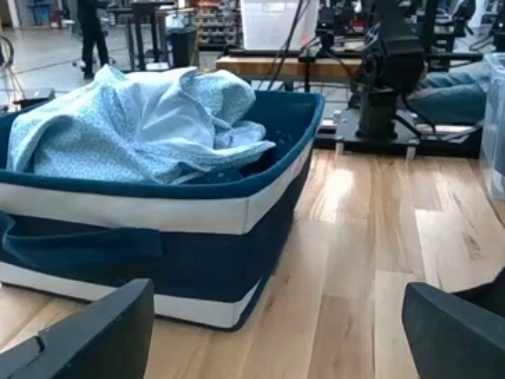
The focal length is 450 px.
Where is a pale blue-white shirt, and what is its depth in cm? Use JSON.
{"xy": [141, 118], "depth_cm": 37.2}
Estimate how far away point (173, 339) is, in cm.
34.1
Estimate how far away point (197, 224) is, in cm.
27.6
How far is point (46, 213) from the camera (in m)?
0.302
